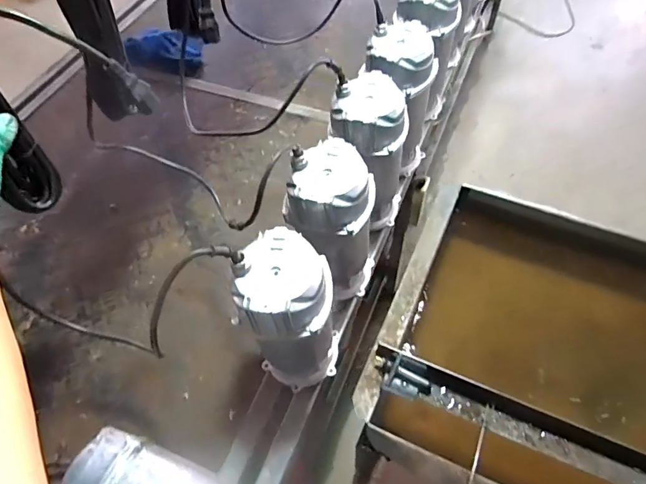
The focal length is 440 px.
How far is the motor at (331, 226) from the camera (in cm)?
74.3
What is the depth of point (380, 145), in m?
0.762
